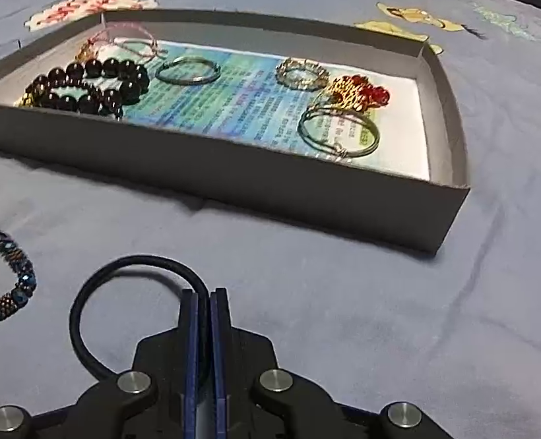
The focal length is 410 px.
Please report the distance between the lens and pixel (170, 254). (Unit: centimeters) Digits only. 15.5
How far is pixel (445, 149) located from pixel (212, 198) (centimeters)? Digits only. 12.0
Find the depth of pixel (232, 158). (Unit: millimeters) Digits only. 161
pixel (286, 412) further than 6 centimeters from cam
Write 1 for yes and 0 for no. 1
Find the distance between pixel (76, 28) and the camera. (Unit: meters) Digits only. 0.298
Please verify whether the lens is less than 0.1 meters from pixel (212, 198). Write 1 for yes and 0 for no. 0
